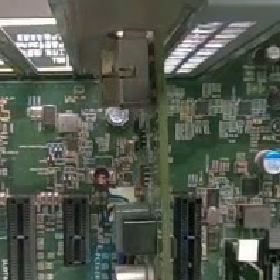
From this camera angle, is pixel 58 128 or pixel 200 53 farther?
pixel 58 128

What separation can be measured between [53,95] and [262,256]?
3.72 inches

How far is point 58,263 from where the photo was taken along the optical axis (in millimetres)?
203

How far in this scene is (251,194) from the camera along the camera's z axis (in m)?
0.210

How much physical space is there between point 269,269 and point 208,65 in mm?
79

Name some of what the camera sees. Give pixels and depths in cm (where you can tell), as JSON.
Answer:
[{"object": "gpu", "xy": [161, 228]}, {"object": "motherboard", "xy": [61, 143], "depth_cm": 20.5}]

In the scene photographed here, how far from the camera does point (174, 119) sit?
208 millimetres

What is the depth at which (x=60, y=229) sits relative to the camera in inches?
8.03

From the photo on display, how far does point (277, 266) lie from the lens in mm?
208

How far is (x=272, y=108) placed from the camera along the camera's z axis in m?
0.211

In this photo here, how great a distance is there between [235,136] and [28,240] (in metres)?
0.085

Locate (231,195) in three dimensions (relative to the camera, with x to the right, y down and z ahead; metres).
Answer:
(0.033, 0.021, 0.209)

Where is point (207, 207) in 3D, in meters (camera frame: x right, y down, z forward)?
(0.025, 0.025, 0.208)

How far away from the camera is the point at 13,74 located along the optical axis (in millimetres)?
199

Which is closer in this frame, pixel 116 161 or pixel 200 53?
pixel 200 53

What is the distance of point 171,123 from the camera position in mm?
208

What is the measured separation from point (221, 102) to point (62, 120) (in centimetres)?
5.8
